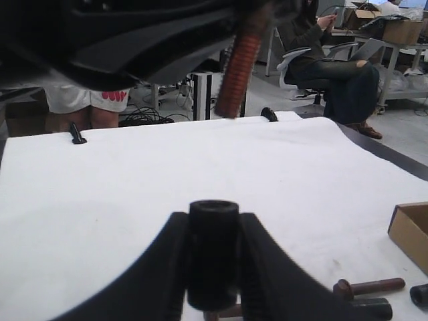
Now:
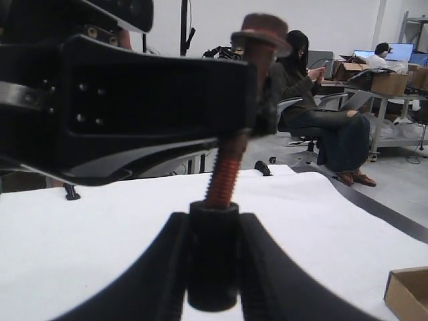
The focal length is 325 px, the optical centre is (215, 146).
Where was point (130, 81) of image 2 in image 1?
out of view
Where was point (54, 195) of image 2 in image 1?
[59, 139]
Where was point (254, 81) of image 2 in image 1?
moved
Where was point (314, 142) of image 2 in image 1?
[321, 95]
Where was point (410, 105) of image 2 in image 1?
[422, 56]
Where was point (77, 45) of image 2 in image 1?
moved
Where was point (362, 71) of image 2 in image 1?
[374, 19]
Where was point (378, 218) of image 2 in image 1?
[385, 160]
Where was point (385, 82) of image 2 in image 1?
[398, 30]
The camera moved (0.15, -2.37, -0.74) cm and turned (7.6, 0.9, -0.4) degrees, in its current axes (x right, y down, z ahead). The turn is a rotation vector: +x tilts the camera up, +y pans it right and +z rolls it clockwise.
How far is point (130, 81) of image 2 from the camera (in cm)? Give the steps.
In image 1: out of view, so can't triangulate
Depth by eye ≈ 11.9 cm
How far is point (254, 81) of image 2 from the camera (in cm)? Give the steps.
In image 1: it moved, so can't triangulate
Depth by eye ≈ 10.2 cm
